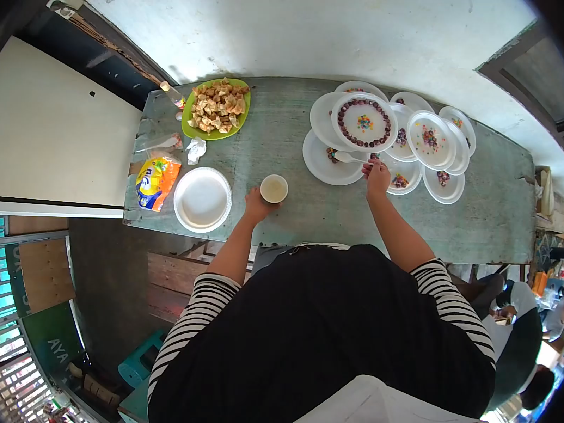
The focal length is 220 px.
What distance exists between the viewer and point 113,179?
69.4 cm

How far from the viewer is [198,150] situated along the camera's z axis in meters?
0.653

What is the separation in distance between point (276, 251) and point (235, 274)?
243mm

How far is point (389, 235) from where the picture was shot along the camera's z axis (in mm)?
423

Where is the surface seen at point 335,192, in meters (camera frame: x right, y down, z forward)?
(0.162, -0.059, 0.647)

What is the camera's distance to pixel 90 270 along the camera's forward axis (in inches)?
63.43

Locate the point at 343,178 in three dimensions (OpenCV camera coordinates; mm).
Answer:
(189, -102, 650)

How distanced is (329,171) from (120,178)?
811mm

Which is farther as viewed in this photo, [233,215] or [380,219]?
[233,215]

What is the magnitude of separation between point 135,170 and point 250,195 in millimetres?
524

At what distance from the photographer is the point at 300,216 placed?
654 millimetres

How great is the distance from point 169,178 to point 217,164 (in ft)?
0.577

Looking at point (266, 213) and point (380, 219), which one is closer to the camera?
point (380, 219)

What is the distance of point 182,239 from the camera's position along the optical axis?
1.507 meters

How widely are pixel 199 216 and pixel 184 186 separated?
0.118 m

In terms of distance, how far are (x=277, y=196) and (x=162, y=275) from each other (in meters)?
0.759

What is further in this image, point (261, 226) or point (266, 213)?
point (261, 226)

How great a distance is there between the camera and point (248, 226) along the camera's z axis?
0.533 m

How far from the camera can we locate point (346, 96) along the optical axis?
0.601 meters

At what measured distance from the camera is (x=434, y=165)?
568 millimetres

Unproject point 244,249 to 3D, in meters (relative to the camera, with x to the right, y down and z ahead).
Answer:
(-0.087, 0.087, 0.490)
